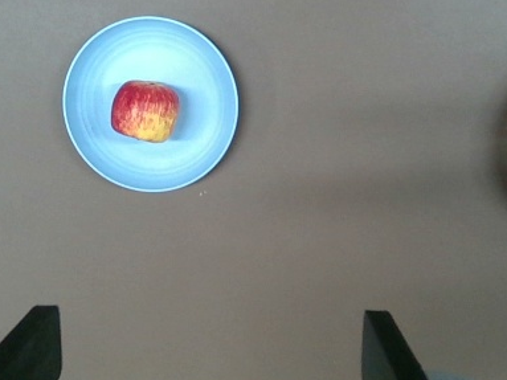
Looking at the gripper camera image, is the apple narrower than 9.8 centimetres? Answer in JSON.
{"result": true}
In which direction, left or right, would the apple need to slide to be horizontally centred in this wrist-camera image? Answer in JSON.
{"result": "right"}
